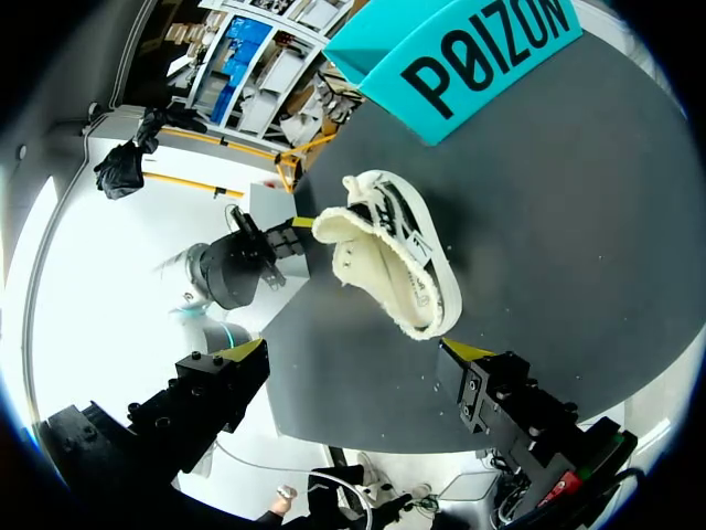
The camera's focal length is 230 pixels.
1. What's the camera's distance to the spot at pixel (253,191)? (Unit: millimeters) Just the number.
553
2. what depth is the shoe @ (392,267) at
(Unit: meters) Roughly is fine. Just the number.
0.26
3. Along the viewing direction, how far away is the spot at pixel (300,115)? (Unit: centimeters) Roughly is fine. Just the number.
198
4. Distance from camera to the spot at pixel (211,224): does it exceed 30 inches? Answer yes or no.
yes
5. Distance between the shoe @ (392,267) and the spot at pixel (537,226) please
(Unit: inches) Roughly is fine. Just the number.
7
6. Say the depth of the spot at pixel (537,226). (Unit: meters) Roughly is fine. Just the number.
0.19
